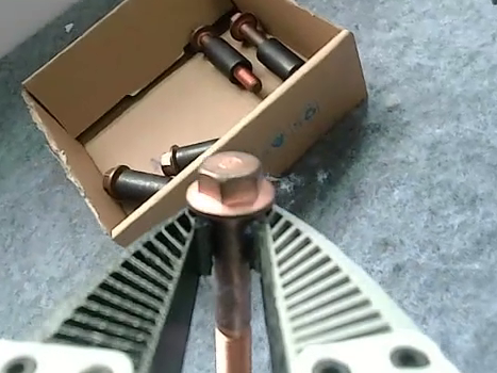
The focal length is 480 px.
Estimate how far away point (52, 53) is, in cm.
41.8
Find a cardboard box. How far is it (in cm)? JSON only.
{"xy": [121, 96], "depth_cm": 33.3}
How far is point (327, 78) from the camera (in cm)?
24.4
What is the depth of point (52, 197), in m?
0.316
